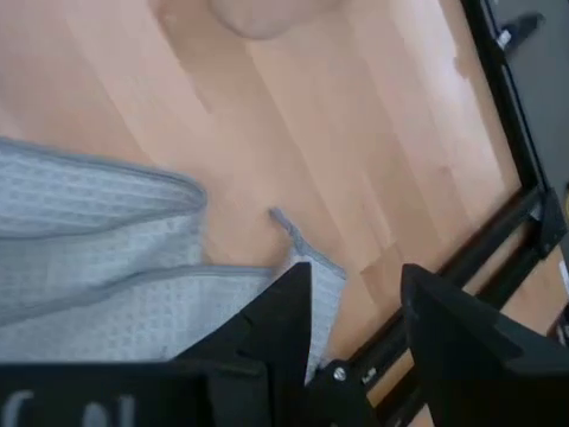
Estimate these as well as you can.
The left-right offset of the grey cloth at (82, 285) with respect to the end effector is 14cm to the left.
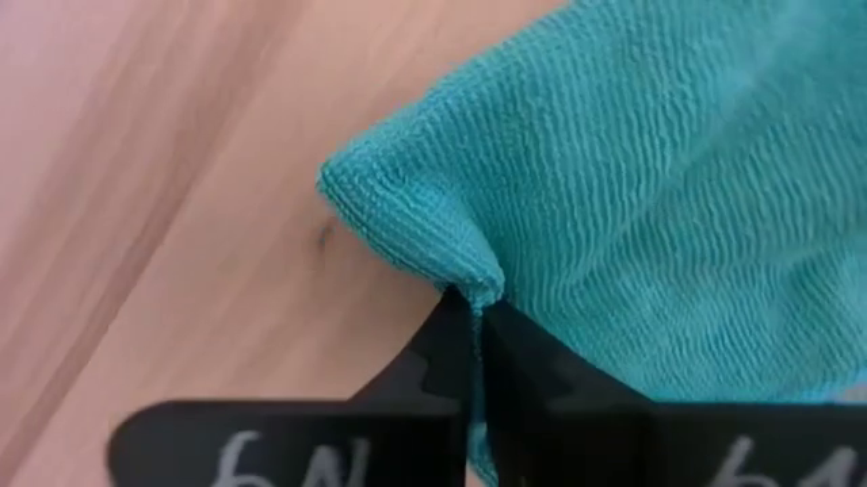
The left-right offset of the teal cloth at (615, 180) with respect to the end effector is 3cm to the right.
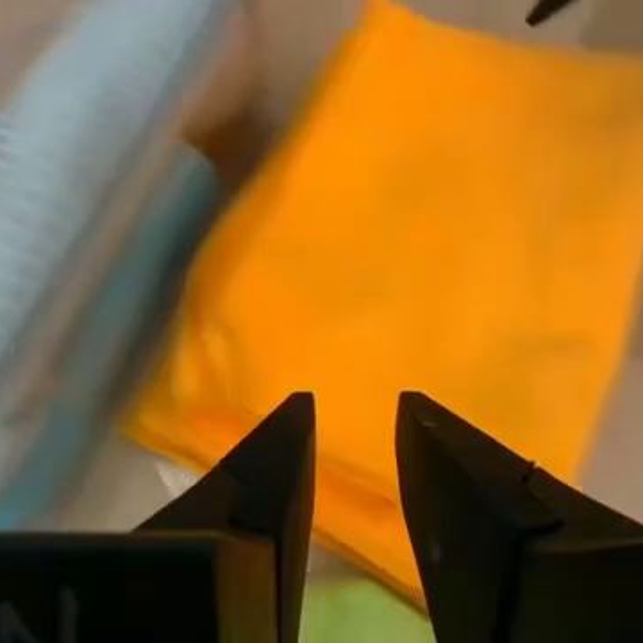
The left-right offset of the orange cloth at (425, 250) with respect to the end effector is 4cm to the right.
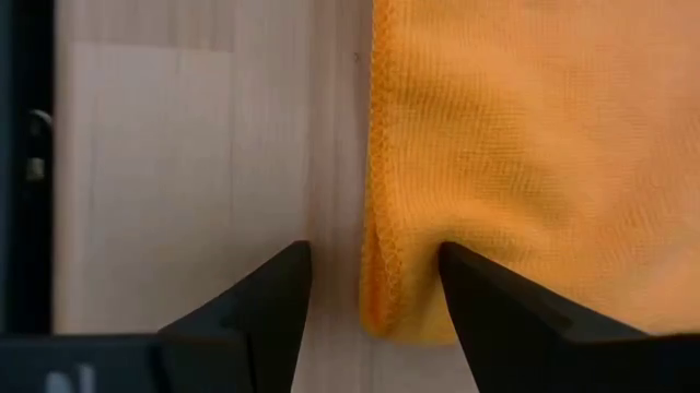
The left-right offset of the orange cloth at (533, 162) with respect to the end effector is 5cm to the right.
